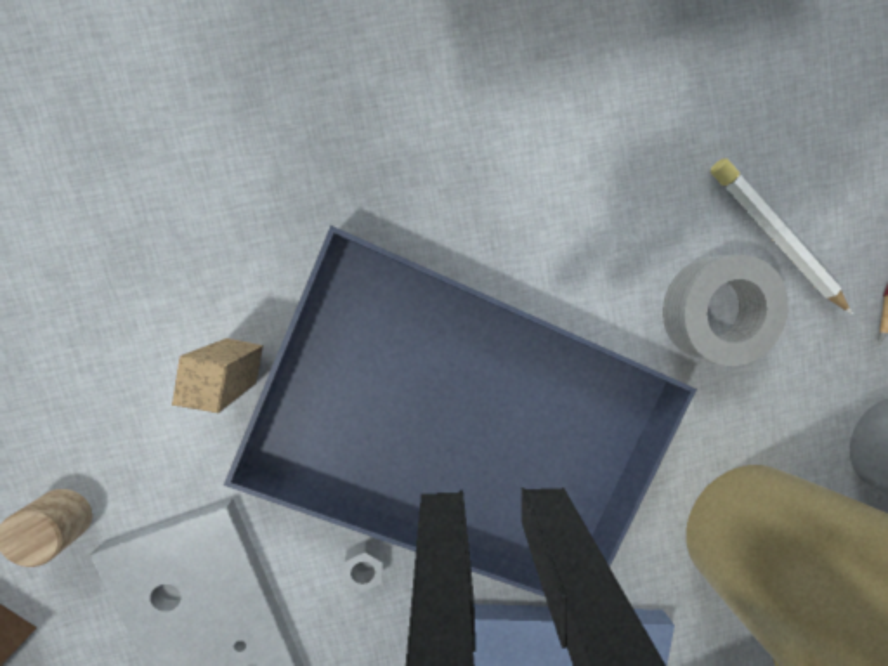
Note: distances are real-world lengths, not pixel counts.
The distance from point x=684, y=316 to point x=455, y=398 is 12.0 centimetres.
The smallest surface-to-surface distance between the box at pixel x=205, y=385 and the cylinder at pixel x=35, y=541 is 8.8 centimetres.
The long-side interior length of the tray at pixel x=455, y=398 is 18.6 centimetres.
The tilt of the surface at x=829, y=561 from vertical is 2 deg.
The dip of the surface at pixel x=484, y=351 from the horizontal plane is 0 deg.
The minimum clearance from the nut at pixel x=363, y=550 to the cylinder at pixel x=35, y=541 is 12.4 centimetres.
